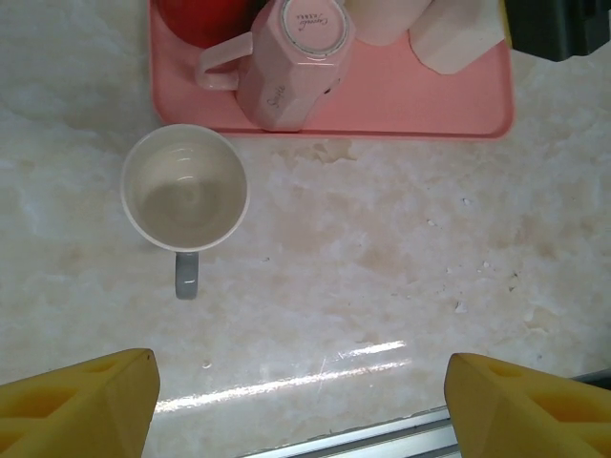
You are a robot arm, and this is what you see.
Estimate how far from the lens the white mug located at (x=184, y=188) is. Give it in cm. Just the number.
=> 32.7
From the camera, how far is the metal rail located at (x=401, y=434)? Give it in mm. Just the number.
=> 379
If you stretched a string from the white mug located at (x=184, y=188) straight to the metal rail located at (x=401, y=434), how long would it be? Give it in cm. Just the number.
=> 32.2
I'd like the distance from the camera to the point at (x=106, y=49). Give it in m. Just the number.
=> 0.323
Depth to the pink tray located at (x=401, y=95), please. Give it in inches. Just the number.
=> 15.4
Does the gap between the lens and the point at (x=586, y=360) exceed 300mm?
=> yes
